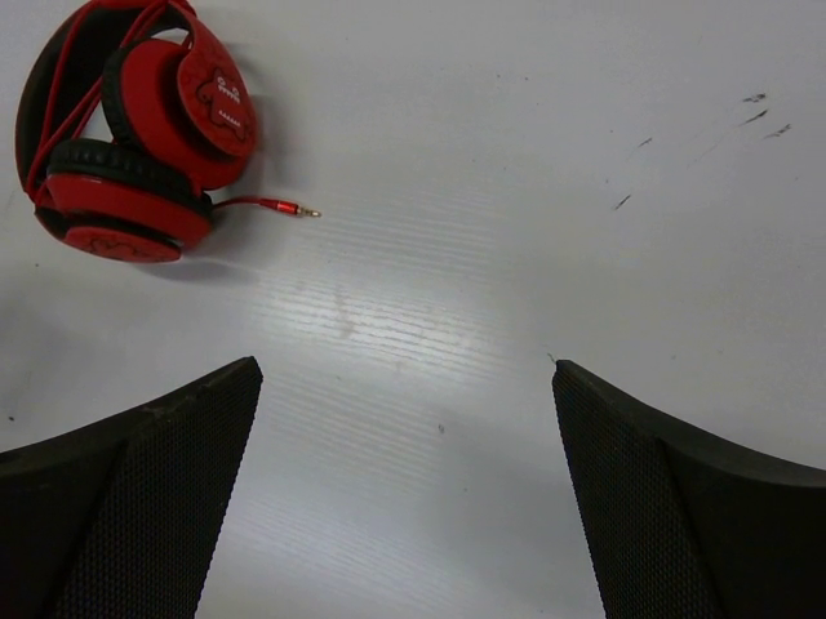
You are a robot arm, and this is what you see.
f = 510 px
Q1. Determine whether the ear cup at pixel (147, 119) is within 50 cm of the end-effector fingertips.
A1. Yes.

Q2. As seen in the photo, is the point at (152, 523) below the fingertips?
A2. Yes.

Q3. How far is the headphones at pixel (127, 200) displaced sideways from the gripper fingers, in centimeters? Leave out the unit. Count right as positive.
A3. -15.4

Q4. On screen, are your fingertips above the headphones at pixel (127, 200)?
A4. No.

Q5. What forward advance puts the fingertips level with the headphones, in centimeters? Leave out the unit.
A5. 13.3

